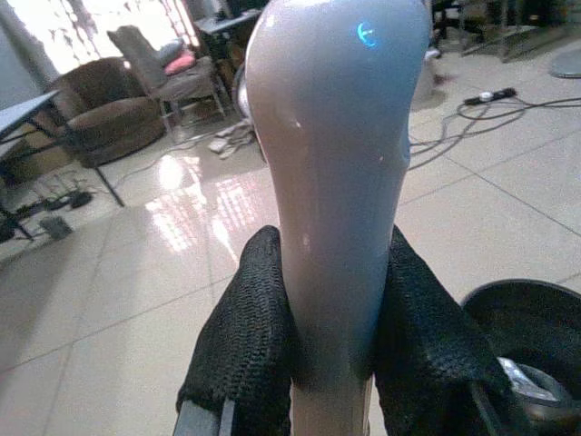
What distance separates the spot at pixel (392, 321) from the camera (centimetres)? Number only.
6.5
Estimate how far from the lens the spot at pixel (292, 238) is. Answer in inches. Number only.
2.4
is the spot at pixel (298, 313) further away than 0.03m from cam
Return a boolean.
true
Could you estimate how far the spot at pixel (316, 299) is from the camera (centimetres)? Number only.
6.3
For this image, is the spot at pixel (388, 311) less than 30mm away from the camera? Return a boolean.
false
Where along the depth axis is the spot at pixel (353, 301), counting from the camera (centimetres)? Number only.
6.3
